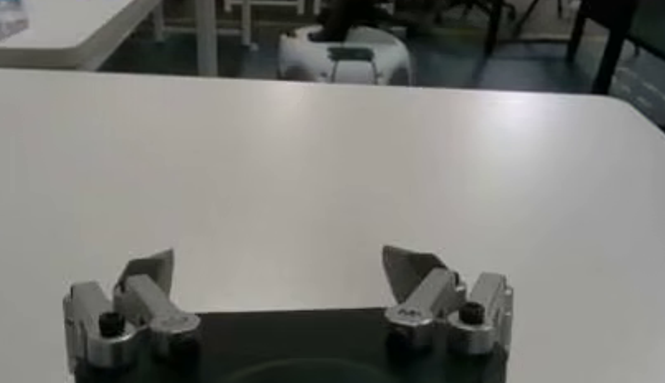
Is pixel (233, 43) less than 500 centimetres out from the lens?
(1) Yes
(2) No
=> (1) Yes
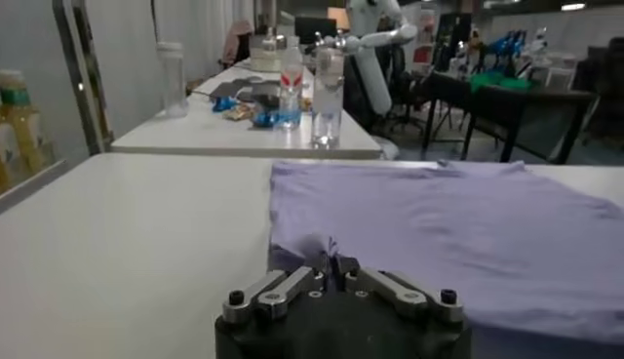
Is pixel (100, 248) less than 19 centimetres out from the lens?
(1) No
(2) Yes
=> (1) No
